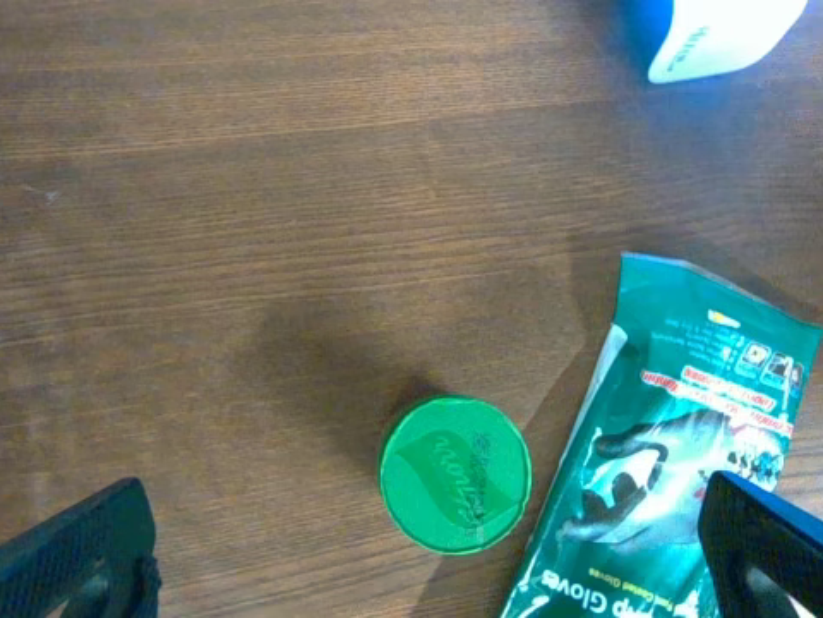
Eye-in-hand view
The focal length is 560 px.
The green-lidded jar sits 0.15 metres from the gripper's fingertips.
